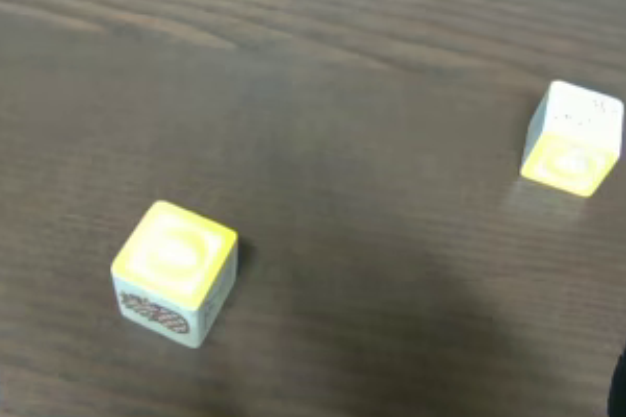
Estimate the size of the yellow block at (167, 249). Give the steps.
Physical size: about 2.9 cm
Endpoints: (134, 233), (215, 273)
Size in the image = sqrt((215 - 134)^2 + (273 - 233)^2) = 90 px
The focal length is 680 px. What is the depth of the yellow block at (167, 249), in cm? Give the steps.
Depth = focal length * physical size / size in the image = 680 * 2.9 / 90 = 21.9 cm
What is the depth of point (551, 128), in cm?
26.0
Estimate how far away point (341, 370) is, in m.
0.221
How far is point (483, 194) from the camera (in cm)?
27.2
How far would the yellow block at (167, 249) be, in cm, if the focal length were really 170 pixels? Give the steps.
Depth = focal length * physical size / size in the image = 170 * 2.9 / 90 = 5.5 cm
